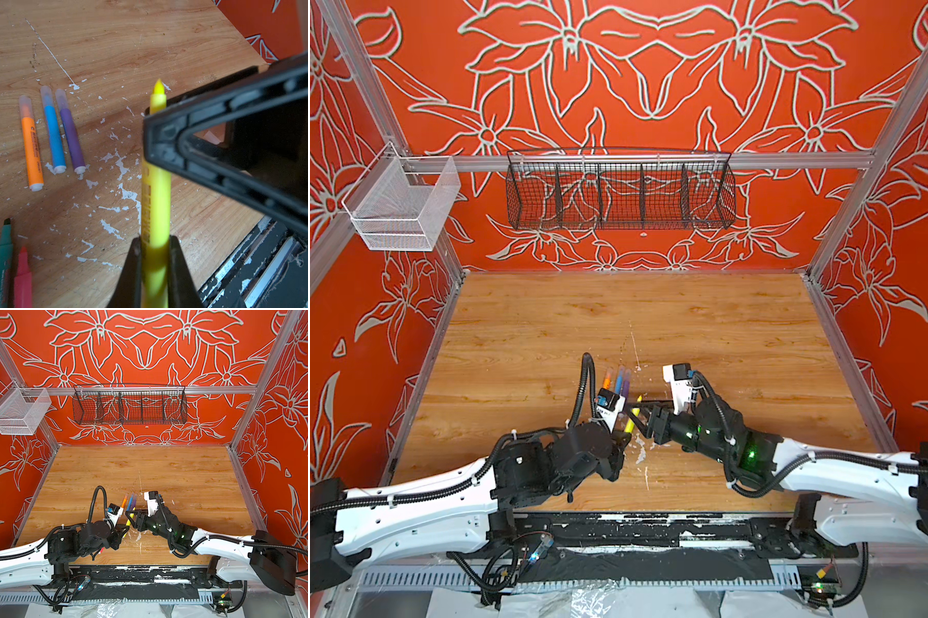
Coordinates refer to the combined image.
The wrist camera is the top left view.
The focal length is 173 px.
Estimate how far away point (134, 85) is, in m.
0.339
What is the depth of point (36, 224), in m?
0.209
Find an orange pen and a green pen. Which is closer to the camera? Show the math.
Orange pen: pixel (31, 149), depth: about 22.6 cm
Green pen: pixel (4, 256), depth: about 18.1 cm
Comparison: 18.1 < 22.6
Closer: green pen
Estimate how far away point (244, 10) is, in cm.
59.2
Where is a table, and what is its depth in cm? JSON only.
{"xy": [141, 40], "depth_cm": 40.1}
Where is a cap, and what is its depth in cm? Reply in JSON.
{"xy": [24, 104], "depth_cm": 25.1}
